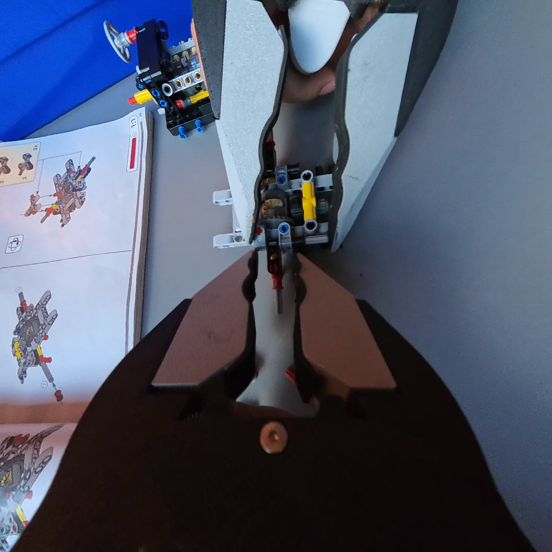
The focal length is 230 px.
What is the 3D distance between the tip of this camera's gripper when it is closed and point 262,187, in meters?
0.046

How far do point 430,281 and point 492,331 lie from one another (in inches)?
1.65

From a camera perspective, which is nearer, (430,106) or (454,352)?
(454,352)

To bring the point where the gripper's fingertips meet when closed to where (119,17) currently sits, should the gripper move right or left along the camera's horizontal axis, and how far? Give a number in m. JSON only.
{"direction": "left", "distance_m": 0.130}

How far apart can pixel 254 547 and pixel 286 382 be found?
0.113m

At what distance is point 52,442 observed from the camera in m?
0.132

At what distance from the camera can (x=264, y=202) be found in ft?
0.498

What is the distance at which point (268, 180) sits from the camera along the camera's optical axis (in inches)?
6.13

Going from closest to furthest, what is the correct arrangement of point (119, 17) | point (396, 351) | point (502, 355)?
point (396, 351), point (502, 355), point (119, 17)

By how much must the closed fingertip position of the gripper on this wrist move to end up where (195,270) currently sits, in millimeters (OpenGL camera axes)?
(-60, -11, -22)

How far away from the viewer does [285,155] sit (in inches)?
7.20

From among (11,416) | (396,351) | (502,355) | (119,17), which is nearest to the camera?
(396,351)

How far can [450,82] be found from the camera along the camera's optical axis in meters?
0.172

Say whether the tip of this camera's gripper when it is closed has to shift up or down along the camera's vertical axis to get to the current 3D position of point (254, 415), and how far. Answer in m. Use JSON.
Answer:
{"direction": "down", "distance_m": 0.102}

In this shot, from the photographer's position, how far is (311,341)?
7.7cm

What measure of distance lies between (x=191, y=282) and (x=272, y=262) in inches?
2.74

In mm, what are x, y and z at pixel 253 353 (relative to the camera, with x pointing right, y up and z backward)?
(-8, -26, -77)

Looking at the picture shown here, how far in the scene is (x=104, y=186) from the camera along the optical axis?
201 millimetres

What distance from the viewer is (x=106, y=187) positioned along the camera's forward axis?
7.87 inches

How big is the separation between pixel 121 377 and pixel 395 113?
0.145m

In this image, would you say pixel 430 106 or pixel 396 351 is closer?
pixel 396 351

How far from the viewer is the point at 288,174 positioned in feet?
0.492

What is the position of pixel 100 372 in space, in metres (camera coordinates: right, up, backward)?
(-0.124, -0.068, -0.164)

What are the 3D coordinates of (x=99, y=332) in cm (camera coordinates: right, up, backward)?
(-13.0, -4.2, -17.1)

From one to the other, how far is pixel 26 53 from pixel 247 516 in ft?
1.083

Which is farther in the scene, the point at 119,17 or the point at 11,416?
the point at 119,17

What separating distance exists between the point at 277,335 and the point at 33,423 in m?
0.184
